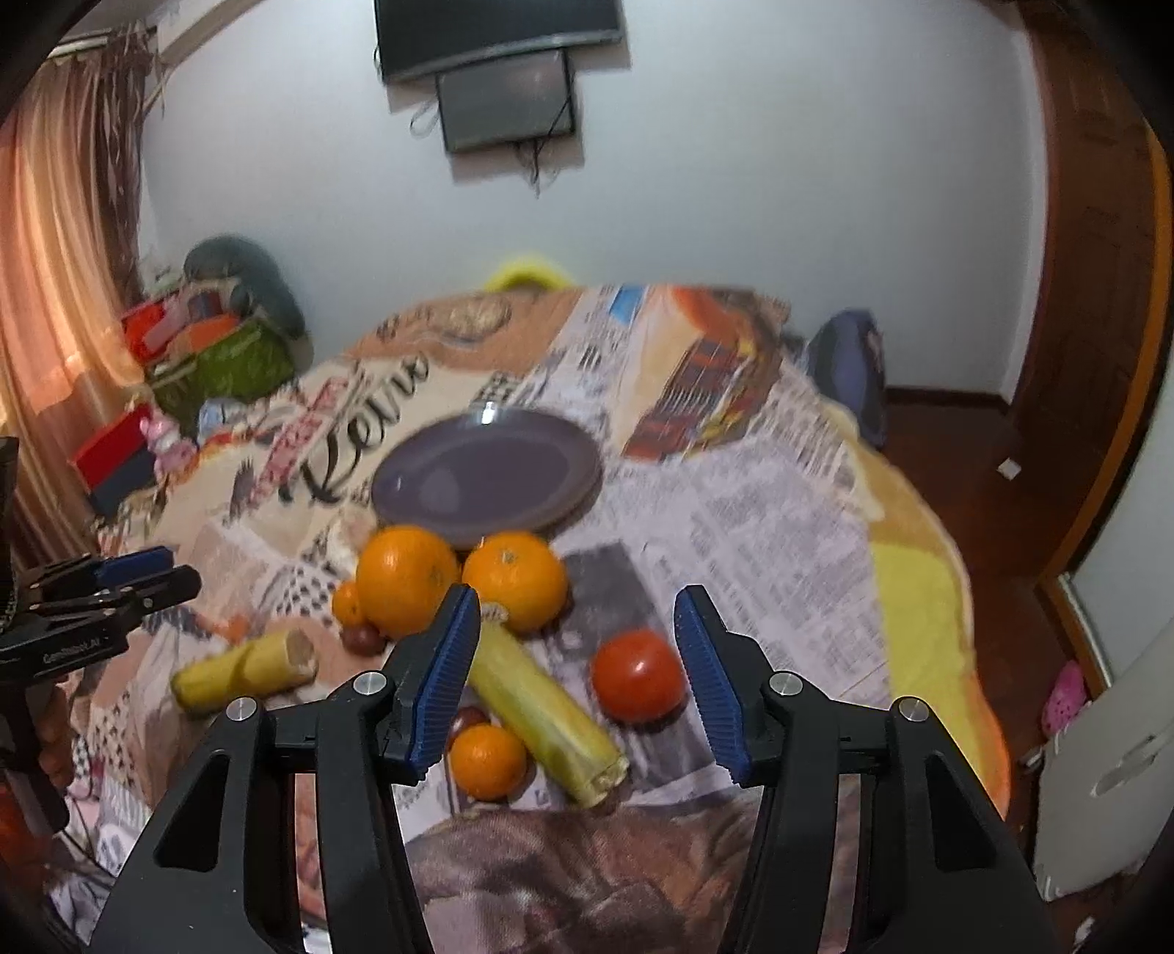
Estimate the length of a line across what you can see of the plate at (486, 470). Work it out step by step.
Physical span ≈ 19.3 cm
Edge pixels: (370, 500), (601, 454)
Span in the image = √((601 − 370)² + (500 − 454)²) = 236 px
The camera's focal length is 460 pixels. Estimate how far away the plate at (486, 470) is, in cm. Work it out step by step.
Distance from the camera = focal length × physical span ÷ span in the image = 460 × 19.3 ÷ 236 = 37.6 cm
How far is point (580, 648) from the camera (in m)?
0.25
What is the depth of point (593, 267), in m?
1.31
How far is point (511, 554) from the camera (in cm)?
25.7
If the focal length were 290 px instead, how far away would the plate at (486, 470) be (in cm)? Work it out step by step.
Distance from the camera = focal length × physical span ÷ span in the image = 290 × 19.3 ÷ 236 = 23.7 cm
